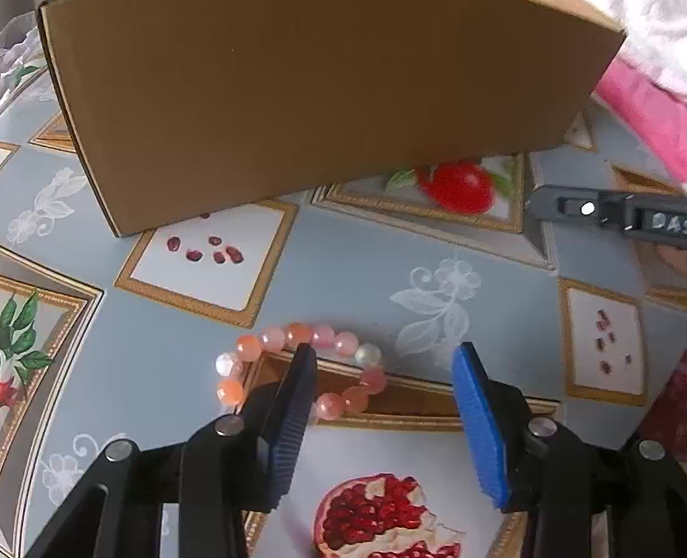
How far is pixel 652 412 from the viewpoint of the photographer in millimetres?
147

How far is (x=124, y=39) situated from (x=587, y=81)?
0.25 meters

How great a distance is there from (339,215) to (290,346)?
0.233 ft

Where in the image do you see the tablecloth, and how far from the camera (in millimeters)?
(355, 273), 166 millimeters

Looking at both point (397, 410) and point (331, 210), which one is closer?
point (397, 410)

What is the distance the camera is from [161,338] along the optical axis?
13.8 centimetres

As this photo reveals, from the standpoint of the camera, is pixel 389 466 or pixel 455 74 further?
pixel 455 74

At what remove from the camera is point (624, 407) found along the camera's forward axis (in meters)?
0.14

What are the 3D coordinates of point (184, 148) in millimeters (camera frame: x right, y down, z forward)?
(-62, -49, 132)

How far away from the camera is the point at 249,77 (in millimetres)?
117

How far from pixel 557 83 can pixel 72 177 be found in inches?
11.32

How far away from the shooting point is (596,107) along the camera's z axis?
0.29 metres

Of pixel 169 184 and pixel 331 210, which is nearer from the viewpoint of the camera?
pixel 169 184

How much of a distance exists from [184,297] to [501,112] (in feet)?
0.62

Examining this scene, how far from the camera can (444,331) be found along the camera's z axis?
0.512 ft

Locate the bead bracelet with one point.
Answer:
[298,333]

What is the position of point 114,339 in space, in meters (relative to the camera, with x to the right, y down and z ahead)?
(-0.094, 0.025, 0.134)

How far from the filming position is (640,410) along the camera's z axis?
14.6cm

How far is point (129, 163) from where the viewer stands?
0.12 meters
